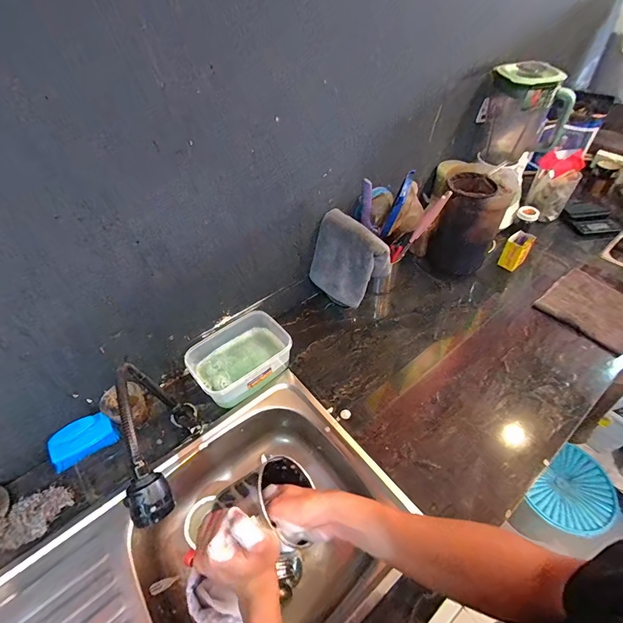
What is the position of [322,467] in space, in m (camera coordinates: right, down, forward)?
(0.023, 0.322, 0.733)

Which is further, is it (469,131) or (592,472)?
(592,472)

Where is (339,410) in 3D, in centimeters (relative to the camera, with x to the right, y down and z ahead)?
(5.7, 20.0, 71.5)

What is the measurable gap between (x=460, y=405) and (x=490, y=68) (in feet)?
2.601

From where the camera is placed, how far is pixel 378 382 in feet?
2.459

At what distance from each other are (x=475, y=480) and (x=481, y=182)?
630mm

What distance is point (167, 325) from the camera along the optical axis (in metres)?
0.690

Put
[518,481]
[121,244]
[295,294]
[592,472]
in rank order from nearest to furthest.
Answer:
1. [121,244]
2. [518,481]
3. [295,294]
4. [592,472]

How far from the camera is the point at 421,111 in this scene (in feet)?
2.714

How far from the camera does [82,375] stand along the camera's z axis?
2.082ft

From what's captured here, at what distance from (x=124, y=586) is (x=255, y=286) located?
0.556 meters

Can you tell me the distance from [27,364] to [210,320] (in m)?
0.312

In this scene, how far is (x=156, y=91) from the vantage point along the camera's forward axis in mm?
453

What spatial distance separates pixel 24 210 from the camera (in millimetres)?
445

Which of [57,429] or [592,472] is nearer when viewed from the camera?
[57,429]

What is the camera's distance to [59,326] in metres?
0.554

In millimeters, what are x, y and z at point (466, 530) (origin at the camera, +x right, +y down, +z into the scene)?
(167, 236, 383)

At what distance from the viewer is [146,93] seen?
1.471ft

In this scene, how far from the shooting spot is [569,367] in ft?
2.511

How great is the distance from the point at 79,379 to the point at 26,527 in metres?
0.232

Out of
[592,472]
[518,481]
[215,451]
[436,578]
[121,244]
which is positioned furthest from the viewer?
[592,472]

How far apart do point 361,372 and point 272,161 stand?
46.0 centimetres

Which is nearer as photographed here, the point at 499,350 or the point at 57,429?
the point at 57,429
